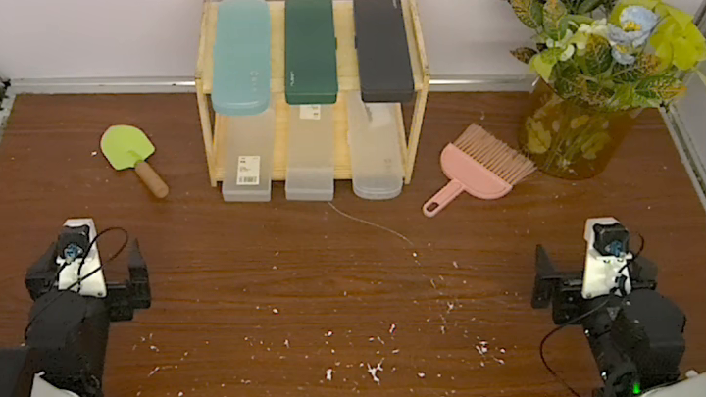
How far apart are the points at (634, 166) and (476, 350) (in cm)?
43.3
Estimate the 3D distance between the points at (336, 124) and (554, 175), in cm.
34.7
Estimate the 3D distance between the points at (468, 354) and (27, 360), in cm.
59.7
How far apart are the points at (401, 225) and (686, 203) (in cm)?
44.6
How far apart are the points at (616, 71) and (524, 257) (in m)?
0.290
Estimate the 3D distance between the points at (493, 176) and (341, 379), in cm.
40.5
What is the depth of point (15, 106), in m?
1.222
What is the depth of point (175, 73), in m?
0.944
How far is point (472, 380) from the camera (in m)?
0.901
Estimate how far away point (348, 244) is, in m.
1.033
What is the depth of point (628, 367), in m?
0.733
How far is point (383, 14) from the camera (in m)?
1.013
